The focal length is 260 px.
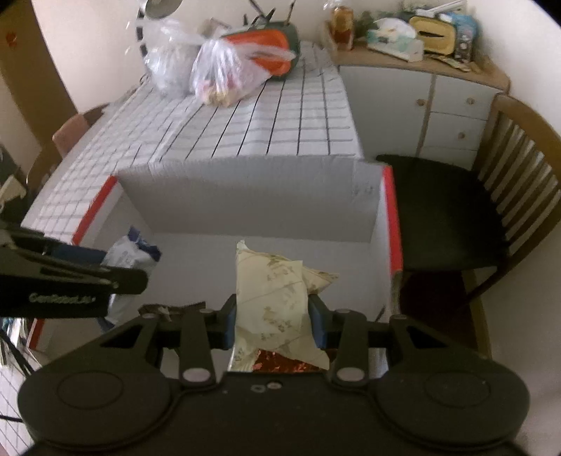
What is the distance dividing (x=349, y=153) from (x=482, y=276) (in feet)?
2.597

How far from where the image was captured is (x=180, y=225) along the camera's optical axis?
29.9 centimetres

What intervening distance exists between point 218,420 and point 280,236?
0.804 feet

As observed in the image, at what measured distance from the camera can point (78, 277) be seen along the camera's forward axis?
98 millimetres

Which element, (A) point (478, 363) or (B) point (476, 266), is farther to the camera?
(B) point (476, 266)

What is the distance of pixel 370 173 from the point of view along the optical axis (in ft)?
0.632

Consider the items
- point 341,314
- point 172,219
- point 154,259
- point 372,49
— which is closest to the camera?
point 341,314

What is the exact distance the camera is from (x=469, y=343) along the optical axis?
0.749 metres

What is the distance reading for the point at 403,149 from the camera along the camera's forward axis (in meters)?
0.764

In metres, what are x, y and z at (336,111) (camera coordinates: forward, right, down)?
(0.435, 0.114, -0.236)

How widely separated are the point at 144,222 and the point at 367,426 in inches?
12.80

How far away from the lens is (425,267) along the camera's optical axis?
1.849 feet

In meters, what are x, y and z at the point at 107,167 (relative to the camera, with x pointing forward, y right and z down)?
(0.457, -0.355, -0.150)

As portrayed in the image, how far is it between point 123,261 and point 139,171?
0.366 ft

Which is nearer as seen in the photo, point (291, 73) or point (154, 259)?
point (154, 259)

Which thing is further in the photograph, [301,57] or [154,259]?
[301,57]

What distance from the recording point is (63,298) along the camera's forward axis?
0.280ft

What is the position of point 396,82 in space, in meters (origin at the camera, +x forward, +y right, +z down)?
(0.577, 0.337, -0.433)

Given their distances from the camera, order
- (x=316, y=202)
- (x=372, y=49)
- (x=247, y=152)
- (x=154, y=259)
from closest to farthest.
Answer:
(x=154, y=259) < (x=316, y=202) < (x=247, y=152) < (x=372, y=49)

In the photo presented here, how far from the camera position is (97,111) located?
721 millimetres

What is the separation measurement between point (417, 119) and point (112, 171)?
829 mm

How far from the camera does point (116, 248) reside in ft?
0.588

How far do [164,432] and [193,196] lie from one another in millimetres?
240
